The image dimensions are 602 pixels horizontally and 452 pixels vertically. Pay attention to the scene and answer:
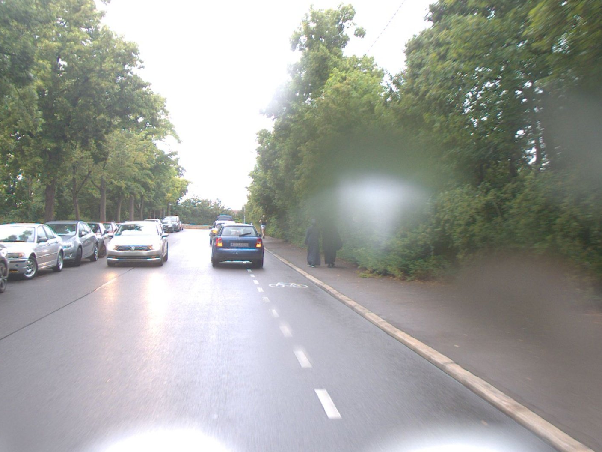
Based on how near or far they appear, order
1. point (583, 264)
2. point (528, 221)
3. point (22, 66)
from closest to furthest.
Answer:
1. point (583, 264)
2. point (528, 221)
3. point (22, 66)

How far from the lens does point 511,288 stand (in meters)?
15.2

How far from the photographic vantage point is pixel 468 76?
1425cm

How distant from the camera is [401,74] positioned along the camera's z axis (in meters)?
21.6

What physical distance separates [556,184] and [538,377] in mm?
6993

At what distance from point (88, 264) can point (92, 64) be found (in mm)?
9025

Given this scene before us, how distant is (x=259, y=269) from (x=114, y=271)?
451cm

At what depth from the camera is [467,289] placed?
16.1 meters

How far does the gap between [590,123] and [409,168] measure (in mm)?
5700

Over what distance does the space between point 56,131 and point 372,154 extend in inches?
584

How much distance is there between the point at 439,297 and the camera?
1382 centimetres

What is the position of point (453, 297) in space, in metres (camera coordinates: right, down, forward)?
(3.07, 1.38, 13.91)

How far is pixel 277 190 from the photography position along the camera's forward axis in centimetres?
4215

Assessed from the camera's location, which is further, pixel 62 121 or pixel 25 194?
pixel 25 194

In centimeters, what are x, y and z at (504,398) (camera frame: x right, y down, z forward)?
(180, 145, 613)

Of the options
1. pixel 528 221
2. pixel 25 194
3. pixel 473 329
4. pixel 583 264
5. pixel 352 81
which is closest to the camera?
pixel 473 329

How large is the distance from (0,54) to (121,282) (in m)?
6.31

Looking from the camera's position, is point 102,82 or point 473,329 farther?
point 102,82

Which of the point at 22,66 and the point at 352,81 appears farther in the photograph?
the point at 352,81

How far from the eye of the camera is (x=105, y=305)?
1245cm

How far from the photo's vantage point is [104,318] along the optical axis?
10.8 metres

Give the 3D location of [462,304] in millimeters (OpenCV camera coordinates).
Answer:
(2963, 1376, 12660)

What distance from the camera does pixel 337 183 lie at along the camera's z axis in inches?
836
